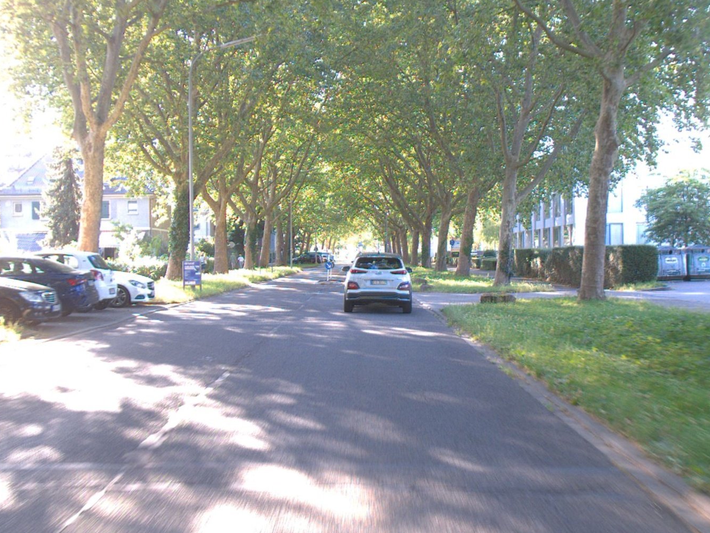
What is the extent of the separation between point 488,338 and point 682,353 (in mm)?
3916

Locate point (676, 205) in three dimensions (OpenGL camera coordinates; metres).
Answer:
(26.74, 4.83, -70.13)

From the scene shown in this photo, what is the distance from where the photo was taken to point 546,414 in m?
8.41

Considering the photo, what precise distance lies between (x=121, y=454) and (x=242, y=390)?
318 cm

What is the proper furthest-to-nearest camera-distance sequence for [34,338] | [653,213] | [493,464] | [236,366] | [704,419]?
[653,213] → [34,338] → [236,366] → [704,419] → [493,464]

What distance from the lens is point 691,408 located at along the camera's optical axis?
7.57 meters

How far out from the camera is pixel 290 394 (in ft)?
30.4

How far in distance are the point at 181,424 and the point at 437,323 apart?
12109 millimetres

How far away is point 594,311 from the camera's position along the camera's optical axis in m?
20.5

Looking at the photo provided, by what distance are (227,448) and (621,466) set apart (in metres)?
3.07

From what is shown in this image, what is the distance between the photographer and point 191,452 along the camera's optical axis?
668 centimetres

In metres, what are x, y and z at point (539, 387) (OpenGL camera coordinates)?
(2.18, -1.37, -10.10)

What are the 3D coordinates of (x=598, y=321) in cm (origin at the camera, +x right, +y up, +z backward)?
(491, -106, -1710)

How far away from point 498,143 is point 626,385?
3907 cm

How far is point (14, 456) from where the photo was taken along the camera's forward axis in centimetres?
662

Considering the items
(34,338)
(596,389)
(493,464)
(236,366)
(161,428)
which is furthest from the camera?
(34,338)

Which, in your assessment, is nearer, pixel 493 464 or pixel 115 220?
pixel 493 464

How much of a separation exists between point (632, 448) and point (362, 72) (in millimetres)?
55426

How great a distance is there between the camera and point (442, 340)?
1557 cm

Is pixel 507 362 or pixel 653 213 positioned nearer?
pixel 507 362

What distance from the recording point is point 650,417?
25.4 feet

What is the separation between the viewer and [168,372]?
37.2 feet

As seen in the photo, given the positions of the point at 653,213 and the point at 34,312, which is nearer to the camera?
the point at 34,312
